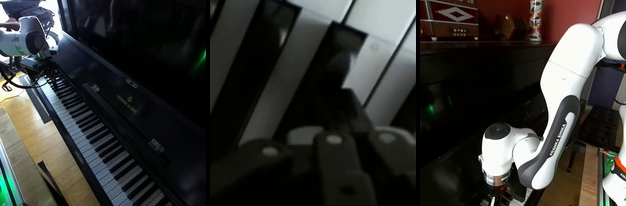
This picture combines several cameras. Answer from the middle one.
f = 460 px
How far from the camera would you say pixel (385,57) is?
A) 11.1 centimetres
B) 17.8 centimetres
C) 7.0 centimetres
B
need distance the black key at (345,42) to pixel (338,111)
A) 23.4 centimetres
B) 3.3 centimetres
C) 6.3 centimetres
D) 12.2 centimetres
B
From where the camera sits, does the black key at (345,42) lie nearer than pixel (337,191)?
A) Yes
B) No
B
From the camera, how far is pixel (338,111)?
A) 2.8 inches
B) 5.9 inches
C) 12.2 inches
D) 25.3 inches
B
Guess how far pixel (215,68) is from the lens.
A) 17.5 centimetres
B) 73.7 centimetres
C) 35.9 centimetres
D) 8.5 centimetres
A
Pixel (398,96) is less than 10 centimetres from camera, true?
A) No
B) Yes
A
